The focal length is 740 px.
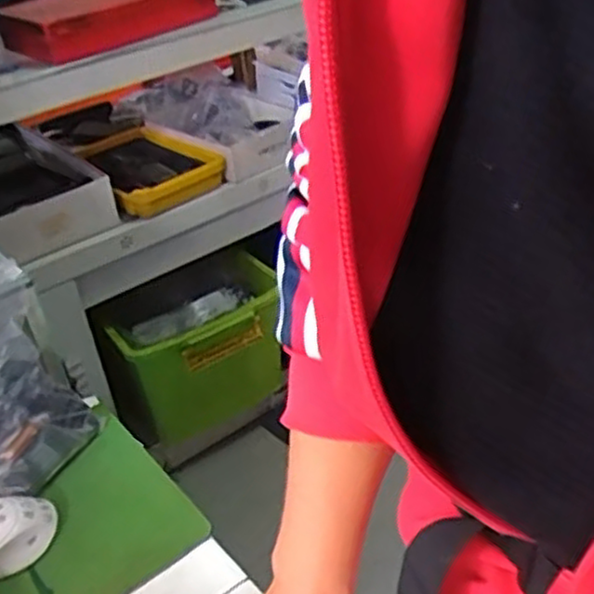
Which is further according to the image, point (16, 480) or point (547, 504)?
point (16, 480)

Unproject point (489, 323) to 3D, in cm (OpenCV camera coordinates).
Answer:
(5.2, 0.7, 20.0)

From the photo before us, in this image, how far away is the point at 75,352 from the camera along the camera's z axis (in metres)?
1.313

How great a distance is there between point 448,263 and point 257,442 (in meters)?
1.393

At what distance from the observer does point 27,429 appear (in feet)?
2.009

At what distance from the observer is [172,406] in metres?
1.453

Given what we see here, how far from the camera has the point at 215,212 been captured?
4.635 feet

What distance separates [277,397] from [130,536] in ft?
3.648

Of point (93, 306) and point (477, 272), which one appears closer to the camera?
point (477, 272)

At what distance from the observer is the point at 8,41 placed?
4.037 ft

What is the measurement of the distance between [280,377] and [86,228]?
1.867 ft

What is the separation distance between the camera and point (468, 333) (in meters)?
0.206

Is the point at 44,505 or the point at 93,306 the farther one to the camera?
the point at 93,306

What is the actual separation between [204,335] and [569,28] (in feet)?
4.148

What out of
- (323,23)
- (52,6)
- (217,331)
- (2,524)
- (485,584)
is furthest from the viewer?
(217,331)

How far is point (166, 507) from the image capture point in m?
0.603

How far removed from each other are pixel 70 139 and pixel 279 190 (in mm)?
461

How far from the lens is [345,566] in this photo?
39.3 centimetres

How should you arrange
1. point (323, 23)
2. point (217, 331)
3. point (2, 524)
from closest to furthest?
point (323, 23) < point (2, 524) < point (217, 331)

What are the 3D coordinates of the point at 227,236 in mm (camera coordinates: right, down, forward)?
(-139, -120, 1473)

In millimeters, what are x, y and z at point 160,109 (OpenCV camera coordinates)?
(-281, -386, 1528)

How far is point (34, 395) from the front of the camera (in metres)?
0.625

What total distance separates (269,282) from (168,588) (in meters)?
1.059
